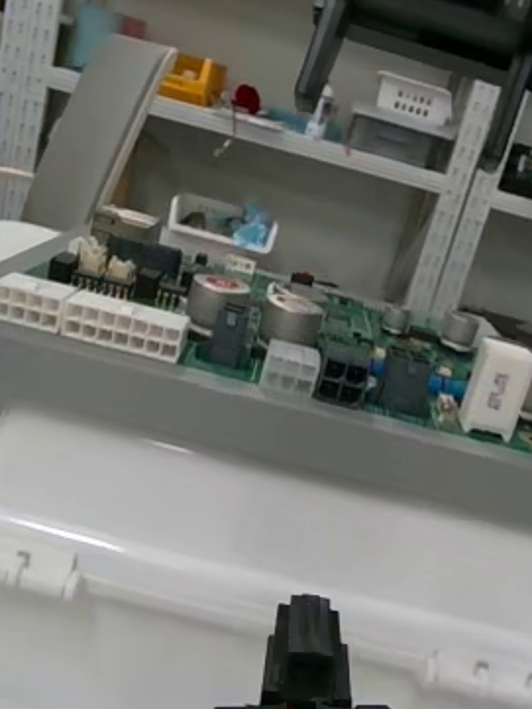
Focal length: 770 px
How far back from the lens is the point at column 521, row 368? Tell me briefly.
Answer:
Estimated at 20.2 centimetres.
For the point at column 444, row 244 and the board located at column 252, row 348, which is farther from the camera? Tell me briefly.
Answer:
Looks like the point at column 444, row 244.
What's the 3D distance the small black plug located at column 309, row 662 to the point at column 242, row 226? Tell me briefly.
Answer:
Around 271.6 centimetres, point to point.
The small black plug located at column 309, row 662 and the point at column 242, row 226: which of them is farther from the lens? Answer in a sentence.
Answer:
The point at column 242, row 226, it's more distant.
